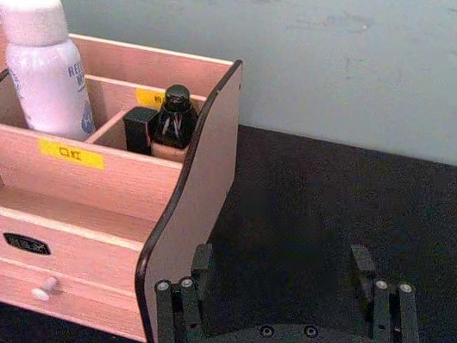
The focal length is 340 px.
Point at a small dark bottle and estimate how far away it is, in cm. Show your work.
Position in the image: (177, 121)
Opposite edges: (169, 145), (187, 88)
Span in pixels = sqrt((187 - 169)**2 + (145 - 88)**2) = 60 px
Physical span ~ 4.2 cm
Distance = focal length * physical span / span in pixels = 340 * 4.2 / 60 = 23.8 cm
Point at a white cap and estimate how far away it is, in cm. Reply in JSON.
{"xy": [31, 13], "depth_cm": 20.4}
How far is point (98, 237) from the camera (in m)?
0.191
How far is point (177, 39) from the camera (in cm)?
43.1
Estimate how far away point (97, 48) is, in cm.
31.8
